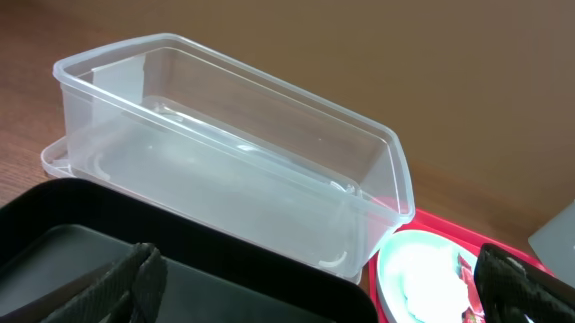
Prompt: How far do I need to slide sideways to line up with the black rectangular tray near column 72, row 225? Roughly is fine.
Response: It comes to 8 in to the left.

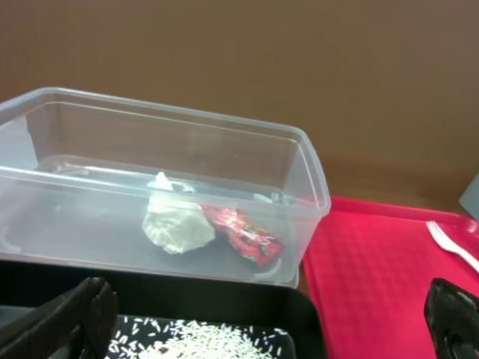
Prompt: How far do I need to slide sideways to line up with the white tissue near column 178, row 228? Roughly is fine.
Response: It comes to 3 in to the left.

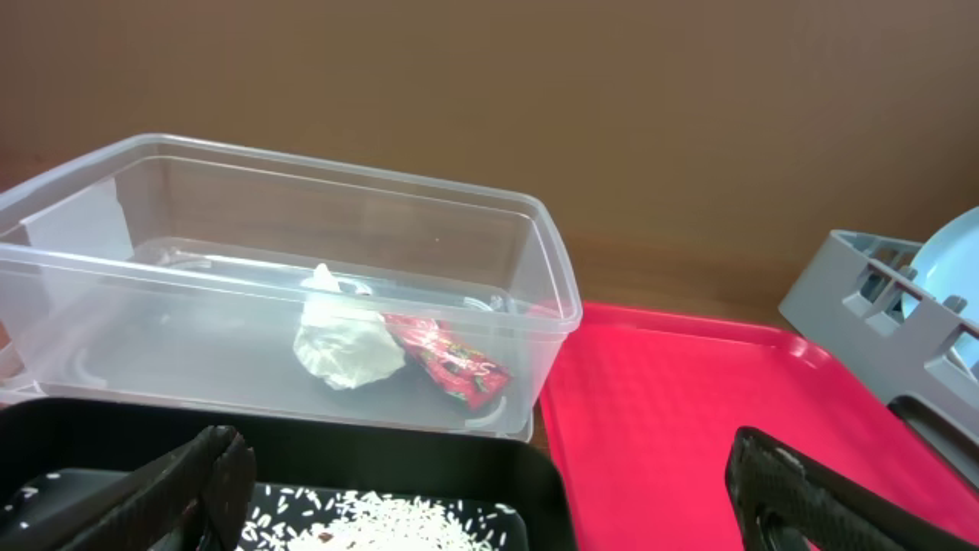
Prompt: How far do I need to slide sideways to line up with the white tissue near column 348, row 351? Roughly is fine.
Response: It comes to 3 in to the left.

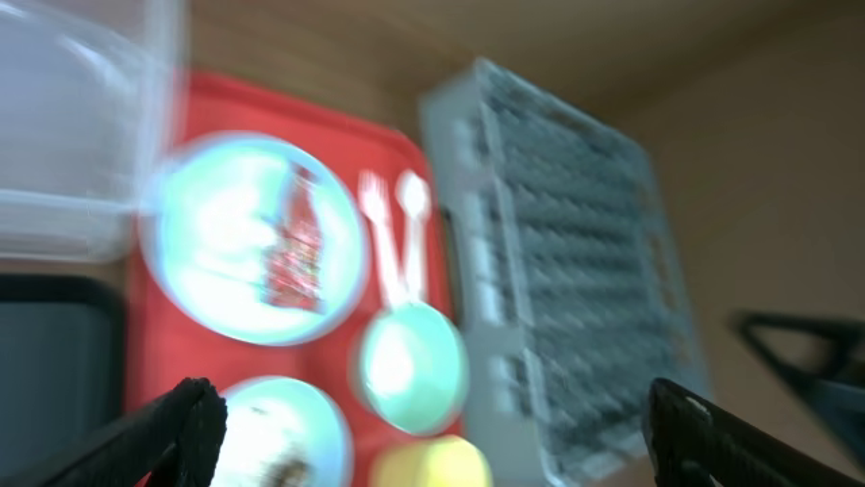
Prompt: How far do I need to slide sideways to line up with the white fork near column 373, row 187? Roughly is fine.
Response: It comes to 3 in to the left.

